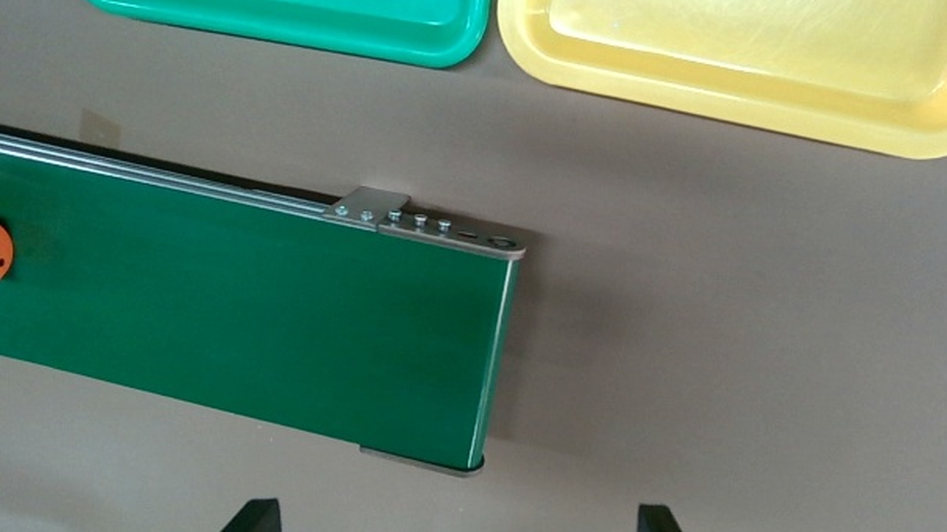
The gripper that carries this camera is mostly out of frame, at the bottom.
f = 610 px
Taken left-right from the claw, the yellow tray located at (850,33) is located 197 mm to the right.
The yellow tray appears at a camera distance of 320 mm.
